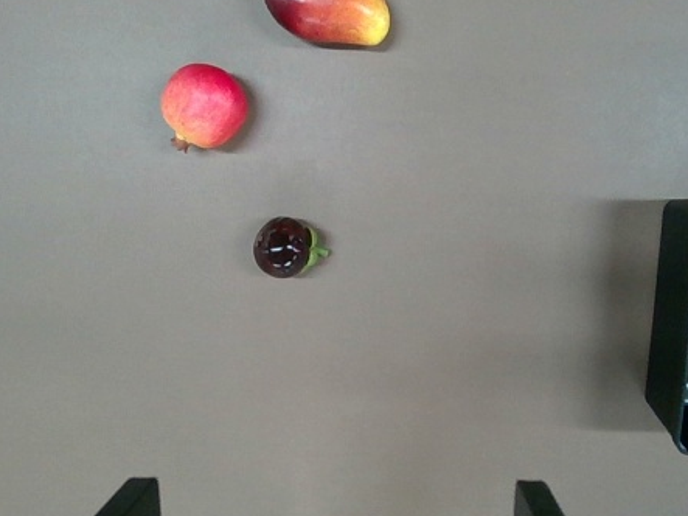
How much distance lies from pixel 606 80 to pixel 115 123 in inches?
19.88

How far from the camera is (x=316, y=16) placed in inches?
22.19

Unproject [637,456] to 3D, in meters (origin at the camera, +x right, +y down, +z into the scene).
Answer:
(0.328, 0.221, 0.644)

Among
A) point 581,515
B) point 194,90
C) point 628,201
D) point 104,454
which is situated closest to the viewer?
point 194,90

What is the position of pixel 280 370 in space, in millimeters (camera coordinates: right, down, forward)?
(-70, 126, 671)

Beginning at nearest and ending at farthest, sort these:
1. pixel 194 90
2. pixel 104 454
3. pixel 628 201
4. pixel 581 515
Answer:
1. pixel 194 90
2. pixel 628 201
3. pixel 581 515
4. pixel 104 454

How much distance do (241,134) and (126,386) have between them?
0.314m

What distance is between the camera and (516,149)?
2.001ft

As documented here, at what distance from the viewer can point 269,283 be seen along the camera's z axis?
65.8 centimetres

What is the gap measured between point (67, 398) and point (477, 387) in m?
0.470

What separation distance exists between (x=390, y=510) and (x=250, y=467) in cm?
17.0

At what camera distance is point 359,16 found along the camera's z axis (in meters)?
0.563

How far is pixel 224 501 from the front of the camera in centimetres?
70.2

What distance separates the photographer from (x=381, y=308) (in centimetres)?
64.9

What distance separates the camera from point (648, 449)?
642 mm

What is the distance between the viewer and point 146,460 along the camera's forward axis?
0.704m

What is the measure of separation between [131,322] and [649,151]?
58.2cm

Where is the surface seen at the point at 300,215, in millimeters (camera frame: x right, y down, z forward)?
(-45, -44, 643)

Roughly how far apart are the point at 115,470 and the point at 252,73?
47.9 cm

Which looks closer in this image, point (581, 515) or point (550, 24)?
point (550, 24)

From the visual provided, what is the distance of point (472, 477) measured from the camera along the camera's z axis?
2.185ft

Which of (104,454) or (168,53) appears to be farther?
(104,454)

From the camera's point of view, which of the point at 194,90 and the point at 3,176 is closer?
the point at 194,90
